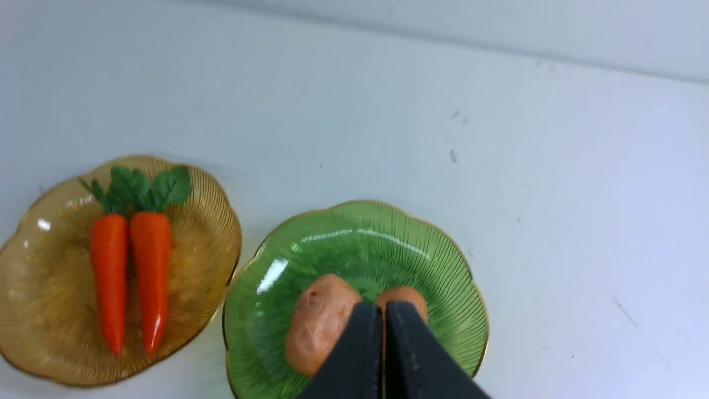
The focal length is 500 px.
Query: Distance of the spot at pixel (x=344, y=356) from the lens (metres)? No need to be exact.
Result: Approximately 0.09 m.
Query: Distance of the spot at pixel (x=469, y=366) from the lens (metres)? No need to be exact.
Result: Approximately 0.46 m.
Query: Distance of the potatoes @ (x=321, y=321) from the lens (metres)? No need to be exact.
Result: Approximately 0.42 m.
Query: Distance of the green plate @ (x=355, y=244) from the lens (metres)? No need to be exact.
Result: Approximately 0.52 m.
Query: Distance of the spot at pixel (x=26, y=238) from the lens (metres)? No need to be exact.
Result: Approximately 0.51 m.
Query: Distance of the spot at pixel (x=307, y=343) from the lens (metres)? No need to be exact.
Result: Approximately 0.41 m.
